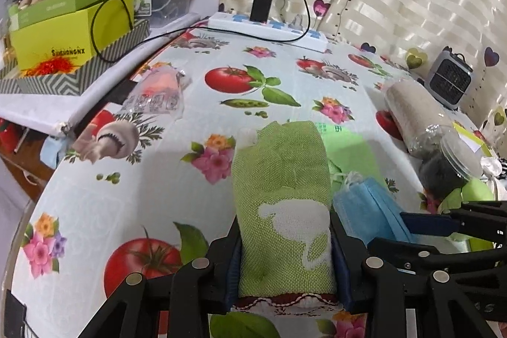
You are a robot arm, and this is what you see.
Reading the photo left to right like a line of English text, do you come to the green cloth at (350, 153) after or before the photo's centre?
After
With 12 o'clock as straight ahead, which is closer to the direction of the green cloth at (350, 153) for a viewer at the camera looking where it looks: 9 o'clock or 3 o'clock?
3 o'clock
